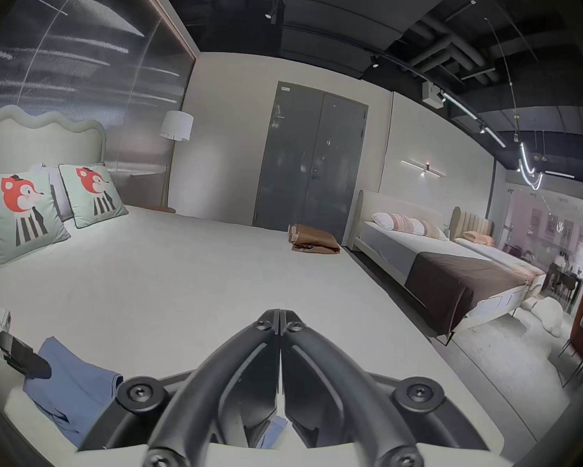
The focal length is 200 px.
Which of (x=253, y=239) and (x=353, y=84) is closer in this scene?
(x=253, y=239)

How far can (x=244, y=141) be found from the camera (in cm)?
259.6

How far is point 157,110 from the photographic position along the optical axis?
176.1 centimetres

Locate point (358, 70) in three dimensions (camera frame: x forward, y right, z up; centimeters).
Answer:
(225.2, 105.1, 245.7)

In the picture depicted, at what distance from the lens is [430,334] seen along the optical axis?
121.4cm

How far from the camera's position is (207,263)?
70.4 cm

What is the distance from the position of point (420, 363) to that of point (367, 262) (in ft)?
7.683

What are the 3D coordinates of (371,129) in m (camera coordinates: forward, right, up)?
(2.727, 1.278, 1.619)

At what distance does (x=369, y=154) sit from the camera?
284.2 cm

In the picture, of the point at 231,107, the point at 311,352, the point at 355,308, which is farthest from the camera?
the point at 231,107

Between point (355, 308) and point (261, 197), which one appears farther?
point (261, 197)

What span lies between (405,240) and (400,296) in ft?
1.969

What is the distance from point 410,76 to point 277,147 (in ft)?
9.514

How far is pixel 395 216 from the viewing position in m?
2.647

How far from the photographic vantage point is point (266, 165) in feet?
8.969

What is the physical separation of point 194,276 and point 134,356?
0.359 metres

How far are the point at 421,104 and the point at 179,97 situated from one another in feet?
13.452

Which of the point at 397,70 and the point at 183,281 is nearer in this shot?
the point at 183,281

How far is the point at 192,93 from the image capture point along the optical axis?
227.1cm

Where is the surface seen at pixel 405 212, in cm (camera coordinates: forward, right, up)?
(290.5, 184.6, 32.8)

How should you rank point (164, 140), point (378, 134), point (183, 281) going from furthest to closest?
point (378, 134), point (164, 140), point (183, 281)

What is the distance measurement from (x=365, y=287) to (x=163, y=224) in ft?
3.583

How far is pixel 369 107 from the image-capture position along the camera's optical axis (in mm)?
2620
